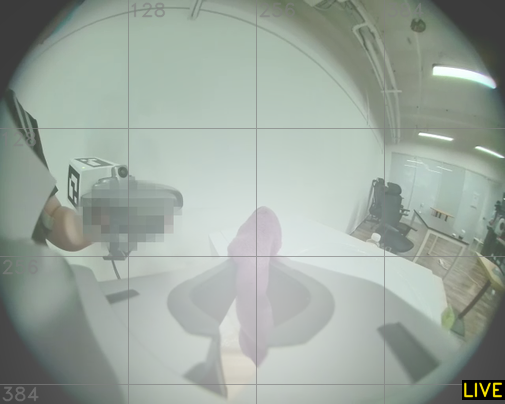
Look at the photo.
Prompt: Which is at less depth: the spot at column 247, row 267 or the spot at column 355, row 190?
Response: the spot at column 247, row 267

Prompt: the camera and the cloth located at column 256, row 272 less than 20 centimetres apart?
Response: yes

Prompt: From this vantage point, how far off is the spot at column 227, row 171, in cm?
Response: 54.3 centimetres

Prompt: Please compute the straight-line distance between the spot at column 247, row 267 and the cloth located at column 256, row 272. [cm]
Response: 0.8 centimetres

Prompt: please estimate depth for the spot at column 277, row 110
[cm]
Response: 57.9 centimetres

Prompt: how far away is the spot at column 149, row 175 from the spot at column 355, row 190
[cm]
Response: 232.3 centimetres

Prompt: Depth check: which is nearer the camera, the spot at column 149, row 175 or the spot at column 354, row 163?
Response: the spot at column 149, row 175

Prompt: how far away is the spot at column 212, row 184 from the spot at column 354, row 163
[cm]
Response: 177.2 centimetres

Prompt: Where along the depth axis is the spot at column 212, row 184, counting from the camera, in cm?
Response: 52.9 centimetres

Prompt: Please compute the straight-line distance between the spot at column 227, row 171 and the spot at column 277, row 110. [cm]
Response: 46.0 centimetres

